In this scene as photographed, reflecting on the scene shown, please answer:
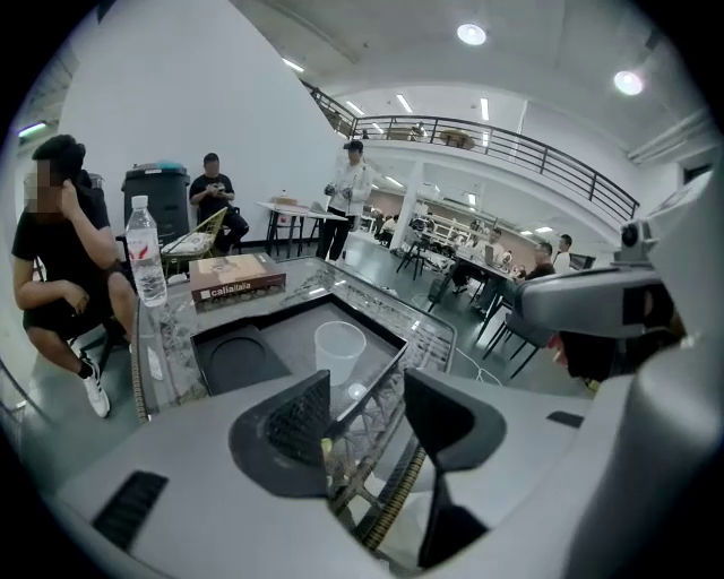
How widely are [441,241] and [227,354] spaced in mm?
4317

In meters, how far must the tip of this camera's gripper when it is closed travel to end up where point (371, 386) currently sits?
0.14

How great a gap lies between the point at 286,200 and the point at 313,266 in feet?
3.59

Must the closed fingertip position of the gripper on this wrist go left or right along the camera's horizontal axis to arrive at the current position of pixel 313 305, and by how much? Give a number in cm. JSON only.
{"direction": "left", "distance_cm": 12.3}

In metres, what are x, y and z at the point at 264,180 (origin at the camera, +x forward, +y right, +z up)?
(1.971, -1.408, 1.550)

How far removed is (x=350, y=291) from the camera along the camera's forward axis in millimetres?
534

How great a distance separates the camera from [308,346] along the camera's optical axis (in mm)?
290

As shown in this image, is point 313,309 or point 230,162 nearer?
point 313,309

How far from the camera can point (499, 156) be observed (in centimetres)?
256.4

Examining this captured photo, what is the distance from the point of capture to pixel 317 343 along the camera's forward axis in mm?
206

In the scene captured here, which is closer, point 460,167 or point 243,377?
point 243,377

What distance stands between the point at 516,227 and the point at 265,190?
19.037ft

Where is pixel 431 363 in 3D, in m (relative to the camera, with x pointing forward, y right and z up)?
(0.332, 0.143, -0.157)

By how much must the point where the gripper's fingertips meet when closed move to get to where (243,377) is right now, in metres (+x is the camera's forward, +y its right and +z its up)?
(0.074, -0.166, -0.062)

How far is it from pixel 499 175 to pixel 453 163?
1.04 metres

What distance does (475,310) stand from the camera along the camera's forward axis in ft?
7.71

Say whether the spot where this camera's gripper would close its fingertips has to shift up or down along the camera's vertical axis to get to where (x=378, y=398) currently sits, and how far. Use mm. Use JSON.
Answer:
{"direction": "down", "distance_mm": 120}

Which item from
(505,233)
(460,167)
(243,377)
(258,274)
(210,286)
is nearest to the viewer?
(243,377)

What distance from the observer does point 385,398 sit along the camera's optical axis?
9.65 inches

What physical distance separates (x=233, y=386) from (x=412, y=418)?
0.711 ft

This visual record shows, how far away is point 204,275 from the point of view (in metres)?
0.33

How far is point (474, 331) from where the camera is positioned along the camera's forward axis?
5.909 feet

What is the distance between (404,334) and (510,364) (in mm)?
1846

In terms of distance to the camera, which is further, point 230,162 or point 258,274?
point 230,162

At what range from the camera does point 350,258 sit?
2.96 meters

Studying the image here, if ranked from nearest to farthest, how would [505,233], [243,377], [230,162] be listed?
[243,377] → [230,162] → [505,233]

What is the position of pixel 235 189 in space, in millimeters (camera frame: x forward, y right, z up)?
(1720, -1658, 1304)
